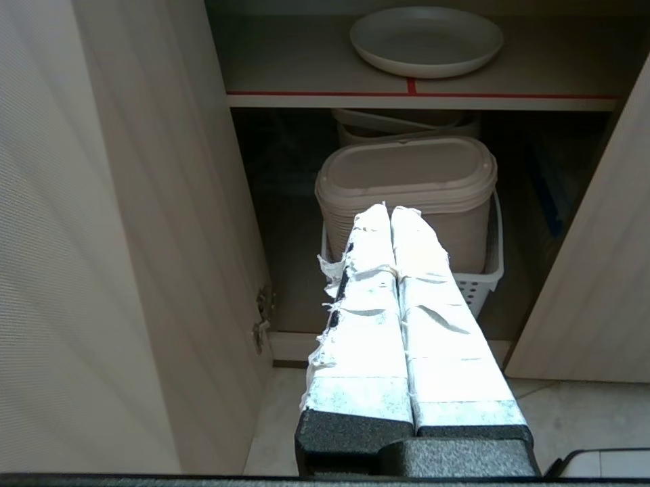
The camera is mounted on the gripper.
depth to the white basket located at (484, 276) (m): 0.594
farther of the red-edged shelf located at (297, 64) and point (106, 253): red-edged shelf located at (297, 64)
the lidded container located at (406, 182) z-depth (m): 0.559
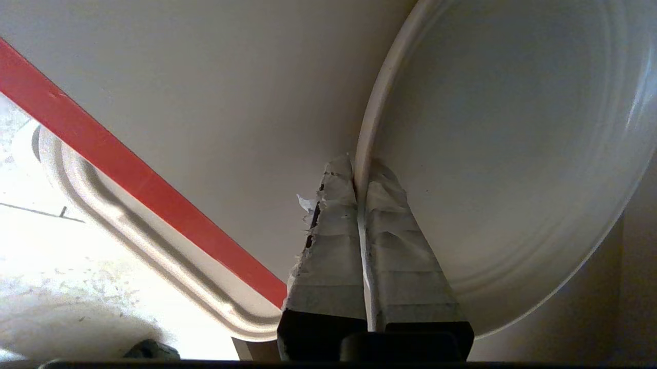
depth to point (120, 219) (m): 0.196
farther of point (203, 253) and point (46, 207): point (46, 207)
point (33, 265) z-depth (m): 0.516
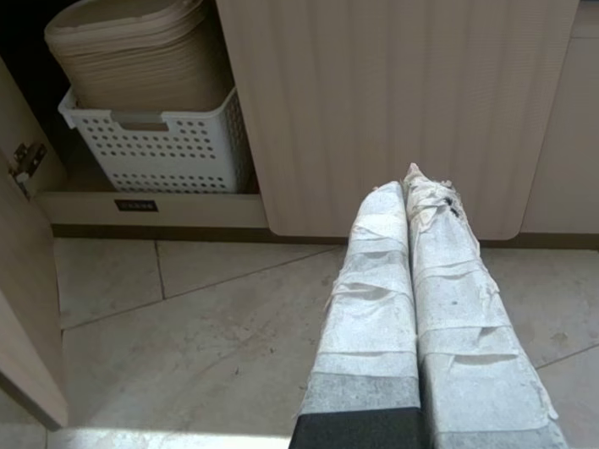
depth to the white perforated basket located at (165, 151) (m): 0.885
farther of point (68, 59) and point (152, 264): point (152, 264)
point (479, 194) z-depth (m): 0.802
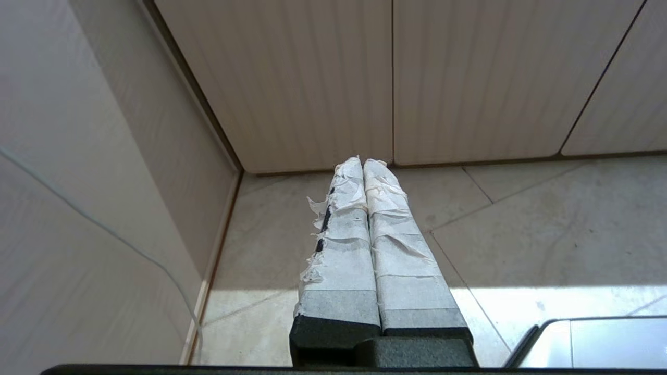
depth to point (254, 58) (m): 0.678
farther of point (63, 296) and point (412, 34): point (412, 34)
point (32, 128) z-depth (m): 0.410
